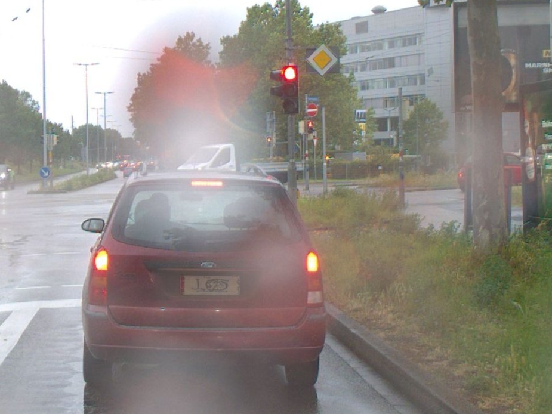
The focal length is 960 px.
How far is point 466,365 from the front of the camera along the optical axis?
697 cm

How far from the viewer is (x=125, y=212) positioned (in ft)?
20.0

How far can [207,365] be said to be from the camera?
602cm

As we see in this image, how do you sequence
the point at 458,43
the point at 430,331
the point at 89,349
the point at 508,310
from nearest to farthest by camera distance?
the point at 89,349 → the point at 458,43 → the point at 430,331 → the point at 508,310

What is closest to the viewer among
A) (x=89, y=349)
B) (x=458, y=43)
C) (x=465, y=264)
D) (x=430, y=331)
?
(x=89, y=349)

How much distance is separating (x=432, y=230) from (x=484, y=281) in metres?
4.39

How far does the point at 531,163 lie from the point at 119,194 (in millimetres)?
3120

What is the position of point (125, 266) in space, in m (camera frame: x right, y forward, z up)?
(-0.95, 6.06, -0.36)

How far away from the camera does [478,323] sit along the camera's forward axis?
8.33m

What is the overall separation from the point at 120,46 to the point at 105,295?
152 centimetres

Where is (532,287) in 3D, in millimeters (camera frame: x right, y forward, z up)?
(2465, 9731, -740)

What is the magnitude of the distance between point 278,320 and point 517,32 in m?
2.76

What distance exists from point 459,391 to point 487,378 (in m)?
0.89

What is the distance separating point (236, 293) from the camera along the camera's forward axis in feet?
19.9

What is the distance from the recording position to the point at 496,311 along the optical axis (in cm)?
753

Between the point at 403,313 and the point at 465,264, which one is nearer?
the point at 403,313

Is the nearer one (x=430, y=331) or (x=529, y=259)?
(x=430, y=331)

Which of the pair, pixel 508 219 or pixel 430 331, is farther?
pixel 508 219

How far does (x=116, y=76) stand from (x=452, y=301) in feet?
15.2

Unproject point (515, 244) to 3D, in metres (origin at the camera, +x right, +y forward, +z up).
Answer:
(2.51, 10.56, -0.37)

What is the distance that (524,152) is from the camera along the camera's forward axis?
7246 mm

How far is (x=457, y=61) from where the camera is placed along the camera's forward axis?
723cm

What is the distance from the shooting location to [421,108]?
7.32m
